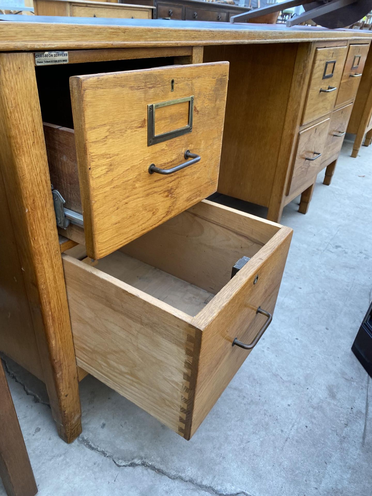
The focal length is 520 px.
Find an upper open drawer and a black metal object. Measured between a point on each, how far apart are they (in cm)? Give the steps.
Upper open drawer: pixel (138, 148), depth: about 89.9 cm
Black metal object: pixel (176, 167), depth: about 97.4 cm
Gap across the image: about 6.8 cm
Depth gap = 97.4 - 89.9 = 7.5 cm
Distance = sqrt(gap across the image^2 + depth gap^2) = sqrt(6.8^2 + 7.5^2) = 10.1 cm
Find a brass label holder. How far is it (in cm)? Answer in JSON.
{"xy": [168, 133], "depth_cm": 95.9}
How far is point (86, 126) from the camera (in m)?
0.79
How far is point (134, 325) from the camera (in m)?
0.93
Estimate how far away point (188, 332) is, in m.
0.86
